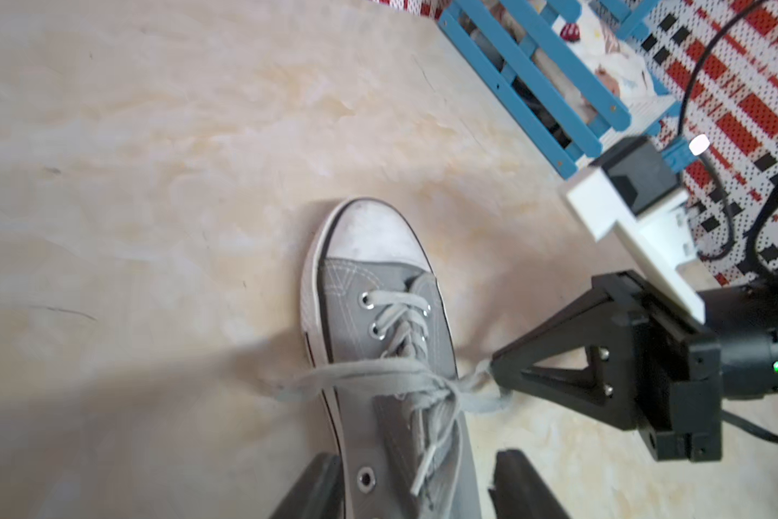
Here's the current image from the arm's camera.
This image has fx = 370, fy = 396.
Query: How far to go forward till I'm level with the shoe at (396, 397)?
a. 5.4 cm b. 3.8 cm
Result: a.
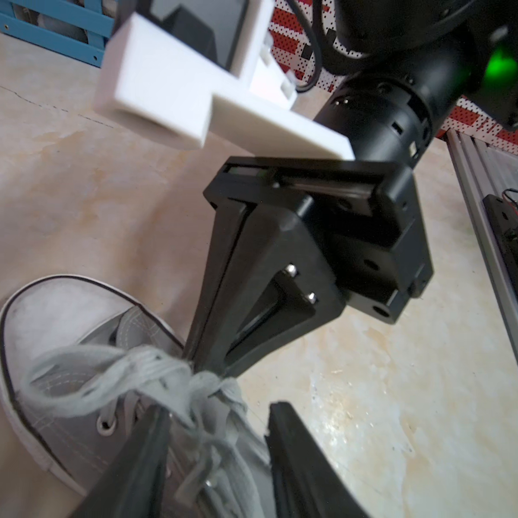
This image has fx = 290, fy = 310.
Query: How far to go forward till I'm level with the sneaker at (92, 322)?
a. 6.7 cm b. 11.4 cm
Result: a.
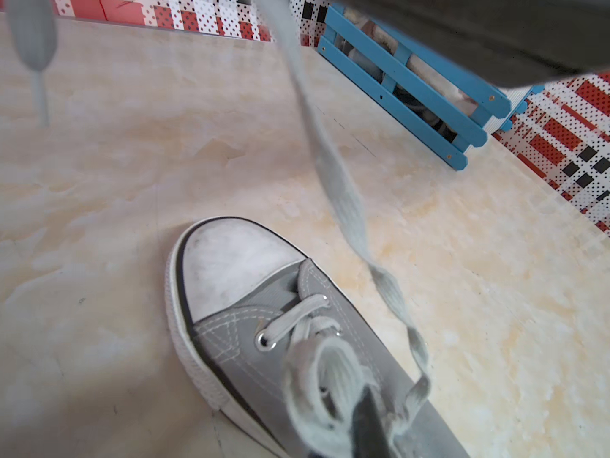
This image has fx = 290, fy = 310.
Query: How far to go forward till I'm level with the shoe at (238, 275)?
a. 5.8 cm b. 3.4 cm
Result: a.
